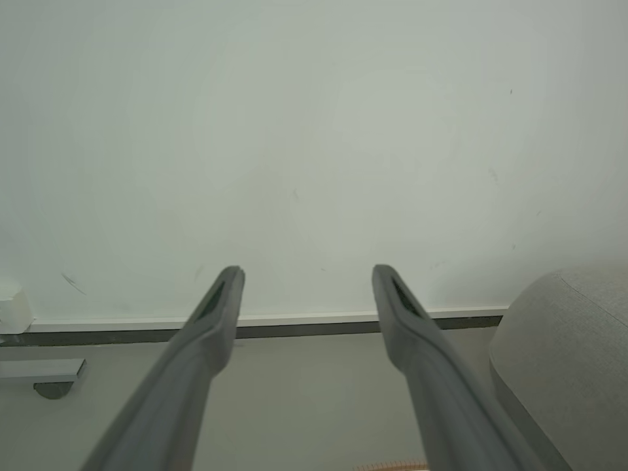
If I'm looking through this camera, how far away is the seat?
43.4 centimetres
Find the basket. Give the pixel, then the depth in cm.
no basket in view
Guess how far point (528, 225) is from the lens.
78.4 centimetres
